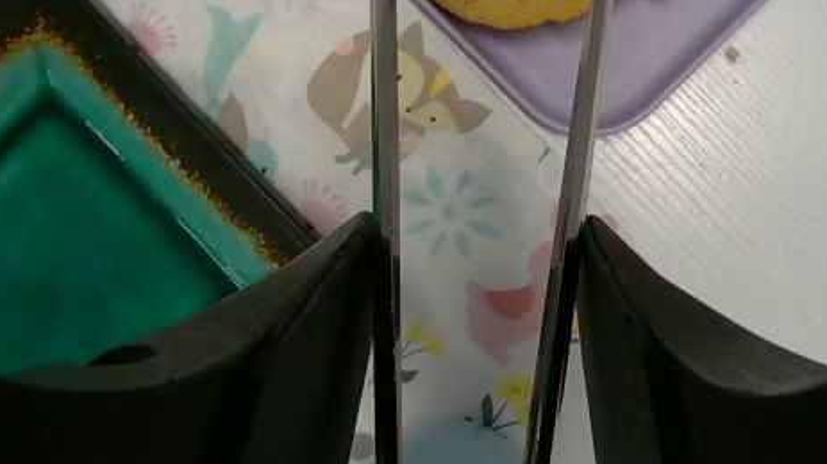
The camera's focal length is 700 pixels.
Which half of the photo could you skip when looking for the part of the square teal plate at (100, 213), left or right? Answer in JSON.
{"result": "right"}

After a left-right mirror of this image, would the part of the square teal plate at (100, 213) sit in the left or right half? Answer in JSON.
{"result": "right"}

